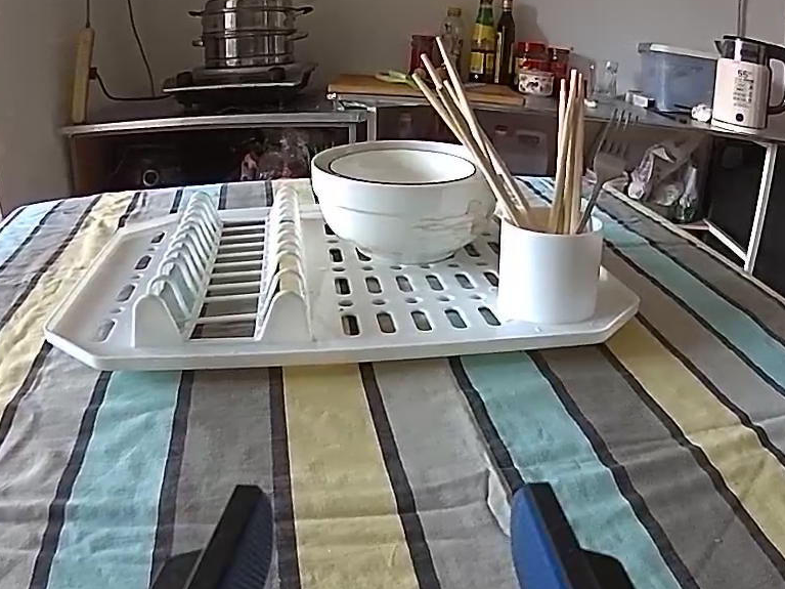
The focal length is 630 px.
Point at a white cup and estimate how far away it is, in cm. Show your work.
Position in the image: (548, 272)
Edge pixels: (498, 266), (600, 274)
Size in pixels = √((600 - 498)² + (274 - 266)²) = 102 px
Real size ≈ 6.6 cm
Distance = focal length × real size / size in pixels = 630 × 6.6 / 102 = 40.8 cm
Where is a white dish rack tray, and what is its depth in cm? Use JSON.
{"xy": [206, 286], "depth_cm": 44.8}
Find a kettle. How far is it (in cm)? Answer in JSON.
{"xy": [741, 101], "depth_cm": 126.8}
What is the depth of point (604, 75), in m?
1.571
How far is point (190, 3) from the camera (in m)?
1.600
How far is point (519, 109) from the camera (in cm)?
129.5
